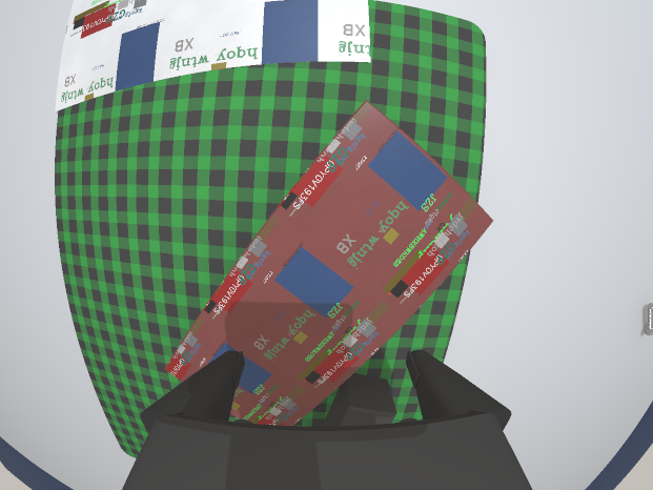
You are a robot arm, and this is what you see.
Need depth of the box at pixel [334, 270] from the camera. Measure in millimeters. It's about 135 mm away.
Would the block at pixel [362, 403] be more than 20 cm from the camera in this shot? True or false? False.
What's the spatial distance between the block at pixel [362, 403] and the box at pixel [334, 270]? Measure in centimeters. Approximately 7.7 cm.
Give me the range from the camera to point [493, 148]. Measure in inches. That's 5.7 in.
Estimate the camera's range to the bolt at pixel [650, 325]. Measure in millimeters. Estimated at 168 mm.
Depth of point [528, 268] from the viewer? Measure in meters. Looks like 0.161 m.
